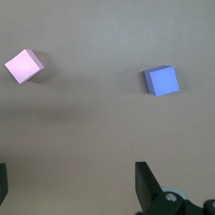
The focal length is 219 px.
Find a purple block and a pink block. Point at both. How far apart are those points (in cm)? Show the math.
Purple block: at (161, 81), depth ≈ 52.1 cm
Pink block: at (24, 66), depth ≈ 51.8 cm
Difference in the image plane ≈ 33.0 cm
Depth difference = 52.1 - 51.8 = 0.3 cm
Straight-line distance = √(difference in the image plane² + depth difference²) = √(33.0² + 0.3²) = 33.0 cm
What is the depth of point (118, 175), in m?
0.621
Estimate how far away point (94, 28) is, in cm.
56.3
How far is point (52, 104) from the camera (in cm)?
59.4
